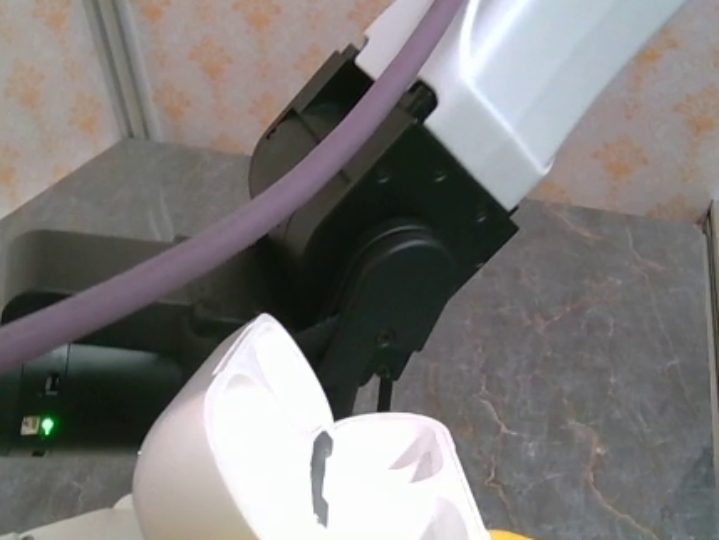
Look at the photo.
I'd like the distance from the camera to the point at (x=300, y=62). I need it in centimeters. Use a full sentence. From where the picture was taken, the point at (x=300, y=62) is about 79.3 centimeters away.
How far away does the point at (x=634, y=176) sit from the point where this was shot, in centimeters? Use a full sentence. The point at (x=634, y=176) appears at a camera distance of 71.8 centimeters.
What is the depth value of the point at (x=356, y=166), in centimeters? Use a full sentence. The point at (x=356, y=166) is at a depth of 18.6 centimeters.
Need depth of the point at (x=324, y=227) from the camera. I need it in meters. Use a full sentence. Seen from the camera, the point at (x=324, y=227) lies at a depth of 0.186 meters.
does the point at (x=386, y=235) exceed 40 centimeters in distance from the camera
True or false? false
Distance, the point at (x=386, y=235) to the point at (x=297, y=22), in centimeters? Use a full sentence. Measured point to point, the point at (x=386, y=235) and the point at (x=297, y=22) are 64.4 centimeters apart.
